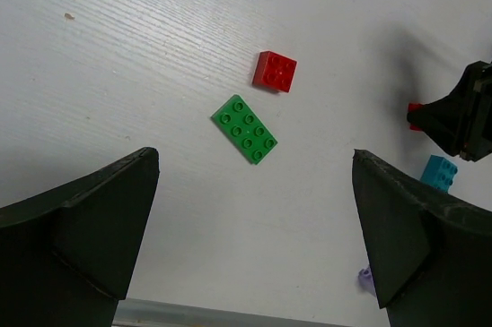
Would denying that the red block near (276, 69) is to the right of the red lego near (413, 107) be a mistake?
no
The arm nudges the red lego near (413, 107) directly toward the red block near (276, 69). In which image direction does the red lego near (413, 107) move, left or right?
left
